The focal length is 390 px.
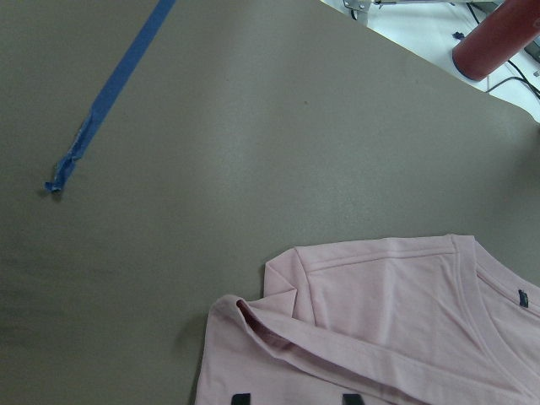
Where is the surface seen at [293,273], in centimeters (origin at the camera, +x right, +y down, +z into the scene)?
(1.4, 4.2, 23.8)

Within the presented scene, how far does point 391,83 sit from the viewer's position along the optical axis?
33.9 cm

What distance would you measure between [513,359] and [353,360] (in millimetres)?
130

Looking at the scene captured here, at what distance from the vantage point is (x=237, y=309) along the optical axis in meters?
0.218

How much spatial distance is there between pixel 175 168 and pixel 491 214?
0.255 m

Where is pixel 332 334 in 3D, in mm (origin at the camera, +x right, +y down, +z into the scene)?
(36, 76, 231)

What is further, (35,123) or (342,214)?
(342,214)

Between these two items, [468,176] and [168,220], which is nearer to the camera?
[168,220]

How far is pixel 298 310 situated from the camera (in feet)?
0.758

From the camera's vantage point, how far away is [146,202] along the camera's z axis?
0.223 meters

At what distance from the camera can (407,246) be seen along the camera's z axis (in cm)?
27.8

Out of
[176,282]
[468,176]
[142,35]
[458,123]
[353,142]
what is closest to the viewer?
[176,282]

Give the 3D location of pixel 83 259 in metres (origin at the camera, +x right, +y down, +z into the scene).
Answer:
(-0.096, 0.028, 0.201)

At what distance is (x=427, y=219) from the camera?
295mm

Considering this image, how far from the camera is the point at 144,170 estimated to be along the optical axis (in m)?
0.231

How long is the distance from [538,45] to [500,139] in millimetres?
413

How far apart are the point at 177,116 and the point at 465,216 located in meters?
0.231

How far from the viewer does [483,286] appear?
289 millimetres

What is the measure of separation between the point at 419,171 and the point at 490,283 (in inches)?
3.89

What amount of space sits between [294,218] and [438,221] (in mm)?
120

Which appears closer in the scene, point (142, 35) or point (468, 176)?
point (142, 35)

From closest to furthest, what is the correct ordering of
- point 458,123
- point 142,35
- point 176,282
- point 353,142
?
point 176,282, point 142,35, point 353,142, point 458,123

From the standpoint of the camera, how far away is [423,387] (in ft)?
0.787
